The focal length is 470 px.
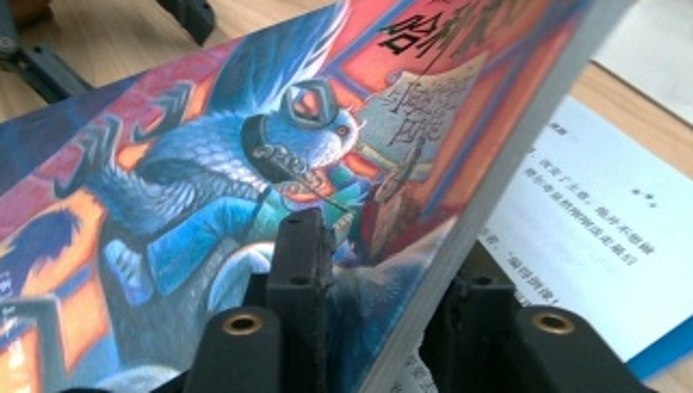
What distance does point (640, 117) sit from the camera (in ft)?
0.740

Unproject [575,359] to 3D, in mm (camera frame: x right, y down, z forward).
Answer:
(30, 22, 63)

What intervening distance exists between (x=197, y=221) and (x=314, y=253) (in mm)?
56

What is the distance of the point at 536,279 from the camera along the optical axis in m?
0.167

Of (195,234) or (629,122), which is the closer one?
(195,234)

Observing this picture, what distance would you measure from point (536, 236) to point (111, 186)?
0.485 ft

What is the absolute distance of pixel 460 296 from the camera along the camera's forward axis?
0.249 ft

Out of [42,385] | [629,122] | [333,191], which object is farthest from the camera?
[629,122]

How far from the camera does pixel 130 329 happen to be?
0.093 m

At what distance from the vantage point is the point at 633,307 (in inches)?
6.20

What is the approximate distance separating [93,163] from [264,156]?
0.055m

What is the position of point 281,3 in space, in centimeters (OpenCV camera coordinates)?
(-4.0, -11.7, 28.7)

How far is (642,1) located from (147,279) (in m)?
0.305

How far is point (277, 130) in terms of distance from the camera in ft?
0.483

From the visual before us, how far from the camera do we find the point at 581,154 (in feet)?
0.660

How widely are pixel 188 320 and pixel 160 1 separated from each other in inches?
8.84

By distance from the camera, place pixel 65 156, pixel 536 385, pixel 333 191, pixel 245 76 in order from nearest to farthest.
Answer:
pixel 536 385, pixel 333 191, pixel 65 156, pixel 245 76

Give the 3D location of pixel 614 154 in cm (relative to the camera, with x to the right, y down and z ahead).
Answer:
(11.2, -1.7, 20.1)

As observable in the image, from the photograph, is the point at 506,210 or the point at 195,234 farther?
the point at 506,210

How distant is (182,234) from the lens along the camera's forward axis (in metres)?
0.130

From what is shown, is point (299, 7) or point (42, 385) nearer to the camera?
point (42, 385)

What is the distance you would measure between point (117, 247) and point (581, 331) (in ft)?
0.374

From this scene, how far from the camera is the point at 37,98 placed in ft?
0.781
